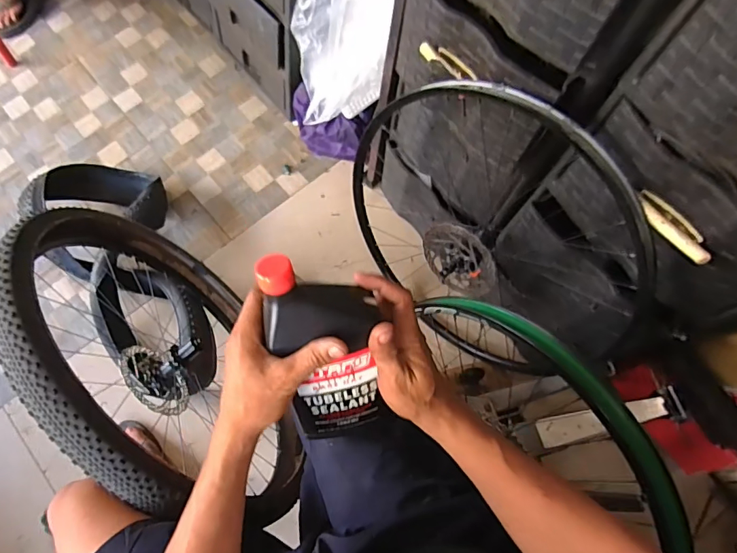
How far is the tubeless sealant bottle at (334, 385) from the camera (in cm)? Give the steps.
Opposite edges: (285, 255), (310, 438)
Actual size ≈ 18.4 cm
Size in pixels = √((310 − 285)² + (438 − 255)²) = 185 px
Focal length ≈ 470 px
Depth = focal length × actual size / size in pixels = 470 × 18.4 / 185 = 46.7 cm
